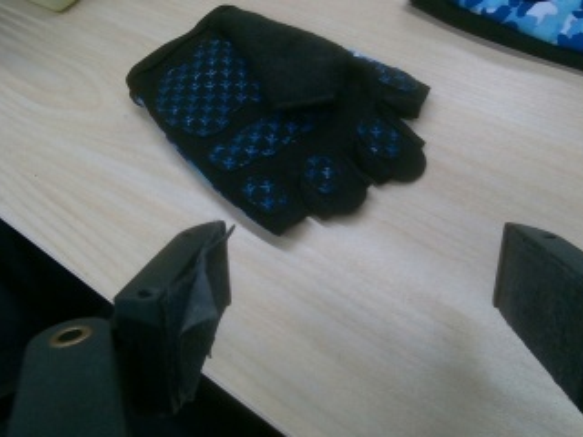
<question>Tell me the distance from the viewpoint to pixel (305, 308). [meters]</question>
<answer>Its depth is about 0.129 m.</answer>
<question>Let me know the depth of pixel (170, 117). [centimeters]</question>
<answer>About 16.4 cm.</answer>
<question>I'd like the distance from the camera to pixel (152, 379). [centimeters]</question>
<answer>I'd say 6.6 cm.</answer>
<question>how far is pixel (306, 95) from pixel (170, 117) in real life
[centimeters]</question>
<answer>~5.6 cm</answer>
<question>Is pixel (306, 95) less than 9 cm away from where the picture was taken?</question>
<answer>no</answer>
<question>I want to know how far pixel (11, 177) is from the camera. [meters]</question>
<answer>0.179 m from the camera.</answer>
